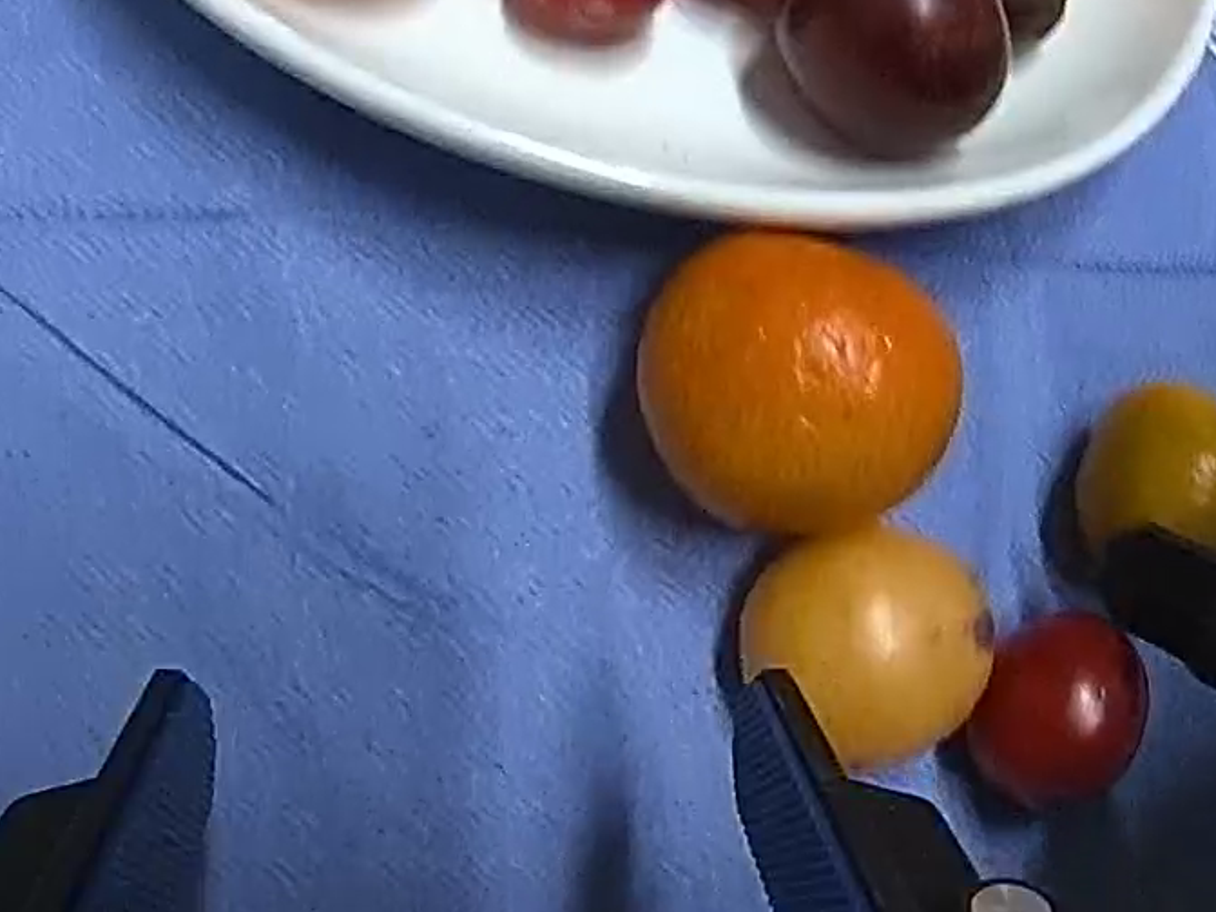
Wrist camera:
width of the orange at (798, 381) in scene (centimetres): 4.6
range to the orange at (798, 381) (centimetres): 14.1
